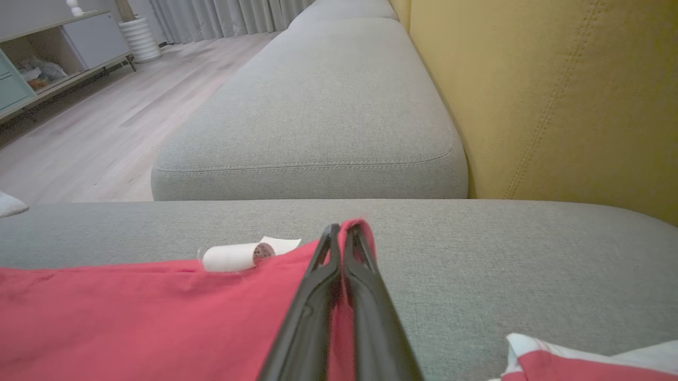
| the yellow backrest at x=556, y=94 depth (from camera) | 26.5 centimetres |
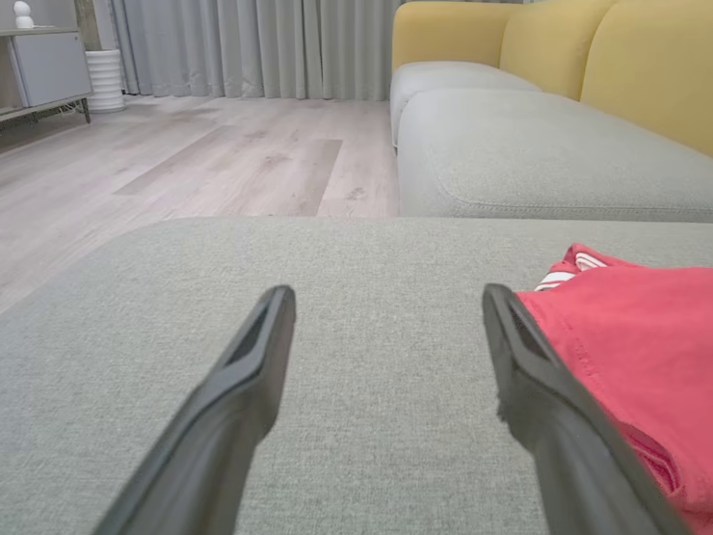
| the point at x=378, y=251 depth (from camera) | 39.0 centimetres |
